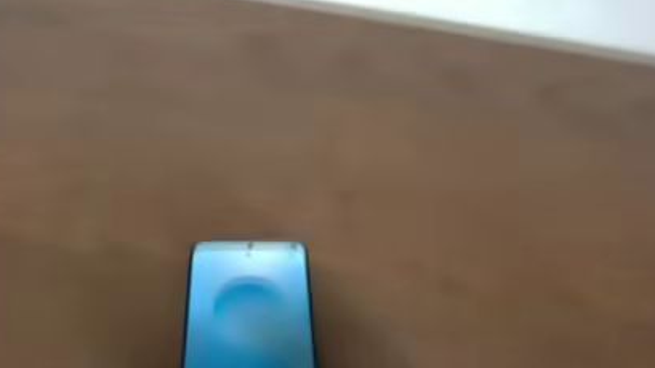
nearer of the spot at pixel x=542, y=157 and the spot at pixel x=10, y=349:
The spot at pixel x=10, y=349.
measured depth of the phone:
28.1 cm.
